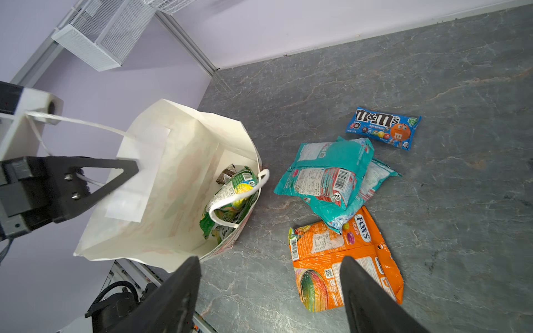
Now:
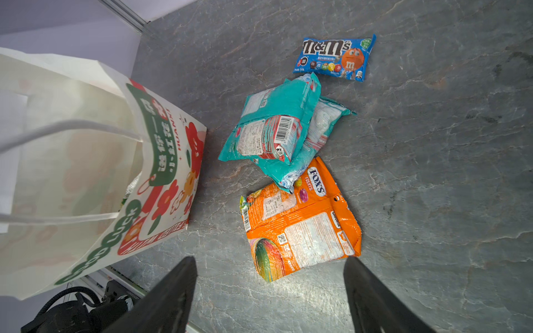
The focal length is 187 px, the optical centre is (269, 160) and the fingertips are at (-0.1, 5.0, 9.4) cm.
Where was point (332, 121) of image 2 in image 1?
[381, 179]
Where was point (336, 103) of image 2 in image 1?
[384, 164]
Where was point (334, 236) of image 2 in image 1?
[378, 280]
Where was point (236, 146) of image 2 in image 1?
[294, 184]
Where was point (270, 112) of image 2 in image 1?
[329, 163]
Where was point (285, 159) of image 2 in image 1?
[342, 204]
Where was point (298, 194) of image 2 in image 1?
[345, 236]
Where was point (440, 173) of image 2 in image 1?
[480, 242]
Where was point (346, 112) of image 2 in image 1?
[394, 174]
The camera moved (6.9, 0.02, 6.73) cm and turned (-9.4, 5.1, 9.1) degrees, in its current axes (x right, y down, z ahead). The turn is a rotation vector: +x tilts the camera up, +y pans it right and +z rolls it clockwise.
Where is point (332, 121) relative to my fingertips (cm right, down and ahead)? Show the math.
In image 1: (381, 179)
Lens distortion: small
Without the rotation = (381, 179) rotated by (9.4, -5.1, -9.1) degrees = (359, 132)
Parallax in x = 359 − 332 = 27 px
Pixels from centre = 359 − 269 = 90 px
Depth = (focal length × move right − pixels from centre × move ahead) / parallax = (187 × 6.9 − 90 × 6.73) / 27 = (1290.3 − 605.7) / 27 = 684.6 / 27 = 25.4 cm
Right of the camera ≈ 8.6 cm
Down from the camera ≈ -4.9 cm
From the fingertips = (right, down, depth) − fingertips = (8.6, -4.9, 25.4) − (-0.1, 5.0, 9.4) = (8.7, -9.9, 16.0) cm
Would the fingertips close on that exact spot? no
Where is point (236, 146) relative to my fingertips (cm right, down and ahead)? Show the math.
In image 1: (294, 184)
Lens distortion: small
Without the rotation = (294, 184) rotated by (9.4, -5.1, -9.1) degrees = (278, 150)
Parallax in x = 278 − 236 = 42 px
Pixels from centre = 278 − 269 = 9 px
Depth = (focal length × move right − pixels from centre × move ahead) / parallax = (187 × 6.9 − 9 × 6.73) / 42 = (1290.3 − 60.57) / 42 = 1229.73 / 42 = 29.3 cm
Right of the camera ≈ -5.1 cm
Down from the camera ≈ -2.0 cm
From the fingertips = (right, down, depth) − fingertips = (-5.1, -2.0, 29.3) − (-0.1, 5.0, 9.4) = (-5.0, -7.0, 19.9) cm
Would the fingertips close on that exact spot? no
